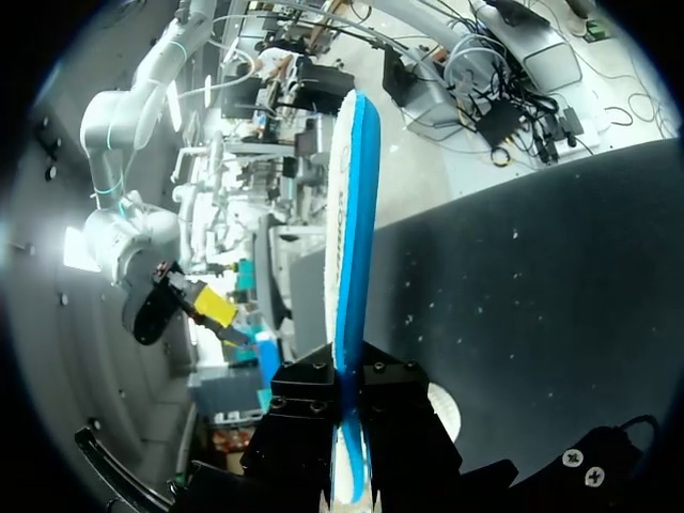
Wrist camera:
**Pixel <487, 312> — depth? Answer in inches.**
5.8 inches

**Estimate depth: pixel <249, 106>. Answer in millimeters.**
1542 millimeters

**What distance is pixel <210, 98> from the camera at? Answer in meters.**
3.596 meters

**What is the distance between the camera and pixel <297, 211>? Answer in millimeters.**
3111 millimeters

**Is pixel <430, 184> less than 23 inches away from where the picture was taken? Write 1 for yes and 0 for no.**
0

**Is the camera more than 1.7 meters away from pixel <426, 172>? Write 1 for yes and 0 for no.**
0

